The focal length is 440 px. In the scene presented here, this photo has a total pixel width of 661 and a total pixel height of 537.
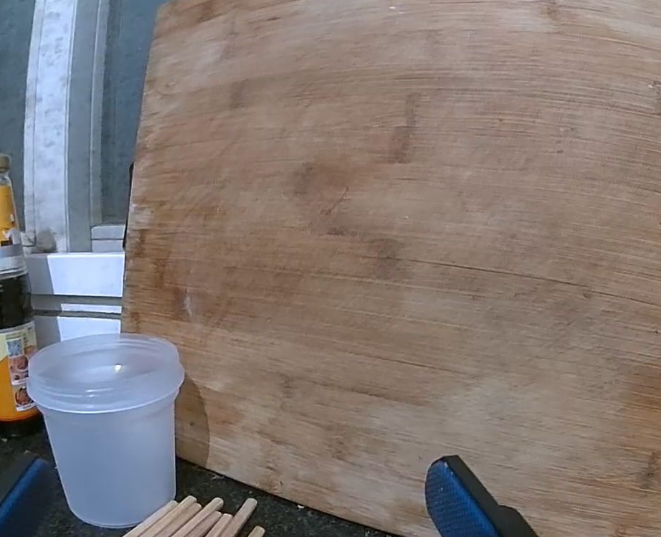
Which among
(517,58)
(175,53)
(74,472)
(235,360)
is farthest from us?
(175,53)

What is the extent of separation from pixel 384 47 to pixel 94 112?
12.45 inches

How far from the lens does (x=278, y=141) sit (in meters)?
0.272

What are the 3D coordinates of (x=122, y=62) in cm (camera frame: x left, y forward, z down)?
(21.0, 40.2, -23.4)

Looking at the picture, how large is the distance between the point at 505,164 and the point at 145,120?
0.878ft

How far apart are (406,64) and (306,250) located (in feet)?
0.424

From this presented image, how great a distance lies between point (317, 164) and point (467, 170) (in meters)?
0.089

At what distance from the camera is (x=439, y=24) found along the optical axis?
232 mm

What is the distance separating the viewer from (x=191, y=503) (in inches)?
9.26

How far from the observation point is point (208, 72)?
0.975ft

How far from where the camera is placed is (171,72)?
1.025ft

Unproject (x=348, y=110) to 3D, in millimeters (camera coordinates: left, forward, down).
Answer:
(-14, 254, -95)

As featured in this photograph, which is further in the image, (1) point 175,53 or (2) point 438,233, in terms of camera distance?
(1) point 175,53

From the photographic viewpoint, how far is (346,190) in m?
0.252

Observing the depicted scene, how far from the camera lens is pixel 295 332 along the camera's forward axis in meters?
0.260

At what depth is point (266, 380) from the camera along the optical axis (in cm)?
26.7

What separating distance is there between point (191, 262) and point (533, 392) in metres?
0.232

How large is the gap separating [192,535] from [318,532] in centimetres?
7.6

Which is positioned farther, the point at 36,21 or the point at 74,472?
the point at 36,21

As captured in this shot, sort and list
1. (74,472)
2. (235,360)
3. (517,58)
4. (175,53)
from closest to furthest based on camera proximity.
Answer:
(74,472) → (517,58) → (235,360) → (175,53)

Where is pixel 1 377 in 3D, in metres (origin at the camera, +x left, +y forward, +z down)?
(0.262, 0.272, 0.082)

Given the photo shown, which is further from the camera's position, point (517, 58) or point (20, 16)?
point (20, 16)

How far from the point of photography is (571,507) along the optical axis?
188 mm
